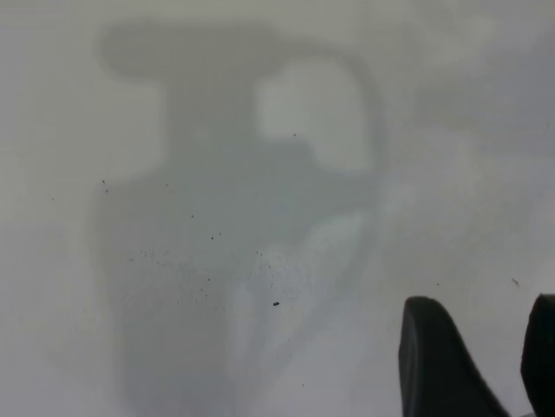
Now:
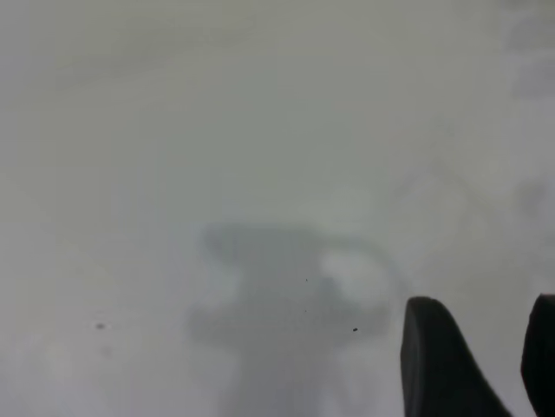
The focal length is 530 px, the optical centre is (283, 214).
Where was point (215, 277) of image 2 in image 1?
[74, 226]
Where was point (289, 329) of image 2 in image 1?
[185, 298]
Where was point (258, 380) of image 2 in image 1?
[140, 362]
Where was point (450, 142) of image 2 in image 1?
[434, 45]
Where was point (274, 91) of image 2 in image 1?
out of view
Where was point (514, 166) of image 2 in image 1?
[514, 88]
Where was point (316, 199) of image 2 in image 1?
[231, 118]
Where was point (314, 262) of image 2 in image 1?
[224, 210]
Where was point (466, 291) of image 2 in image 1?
[423, 253]
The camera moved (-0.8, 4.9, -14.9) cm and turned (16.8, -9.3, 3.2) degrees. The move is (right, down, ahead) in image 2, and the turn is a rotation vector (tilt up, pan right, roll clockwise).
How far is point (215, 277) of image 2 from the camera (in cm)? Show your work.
Same point in image 1: (74, 226)
Lens distortion: small
Without the rotation = (74, 226) rotated by (-16.8, 9.3, -3.2) degrees = (166, 392)
Disparity in y = 392 - 277 = 115 px
Pixels from centre = 392 - 214 = 178 px
Depth = (focal length * move down - pixels from centre * move ahead) / disparity = (530 * 4.9 - 178 * (-14.9)) / 115 = (2597 - (-2652.2)) / 115 = 5249.2 / 115 = 45.6 cm
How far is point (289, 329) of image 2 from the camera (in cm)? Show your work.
Same point in image 1: (185, 298)
Lens distortion: small
Without the rotation = (185, 298) rotated by (-16.8, 9.3, -3.2) degrees = (277, 471)
Disparity in y = 471 - 329 = 142 px
Pixels from centre = 471 - 214 = 257 px
Depth = (focal length * move down - pixels from centre * move ahead) / disparity = (530 * 4.9 - 257 * (-14.9)) / 142 = (2597 - (-3829.3)) / 142 = 6426.3 / 142 = 45.3 cm
